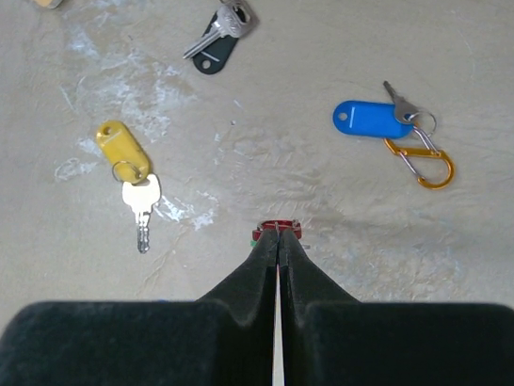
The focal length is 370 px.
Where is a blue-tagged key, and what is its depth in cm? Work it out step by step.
Position in the image: (355, 117)
Opposite edges: (333, 116), (399, 122)
Span in the image = √((399 - 333)² + (122 - 116)²) = 66 px
True span ≈ 4.0 cm
Distance from the camera = focal length · true span / span in the image = 370 · 4.0 / 66 = 22.4 cm
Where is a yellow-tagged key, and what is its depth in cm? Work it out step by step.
Position in the image: (129, 162)
Opposite edges: (109, 161), (136, 142)
Span in the image = √((136 - 109)² + (161 - 142)²) = 33 px
True span ≈ 2.2 cm
Distance from the camera = focal length · true span / span in the image = 370 · 2.2 / 33 = 24.7 cm
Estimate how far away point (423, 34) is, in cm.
22.9
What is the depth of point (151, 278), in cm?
24.8
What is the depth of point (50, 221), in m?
0.258
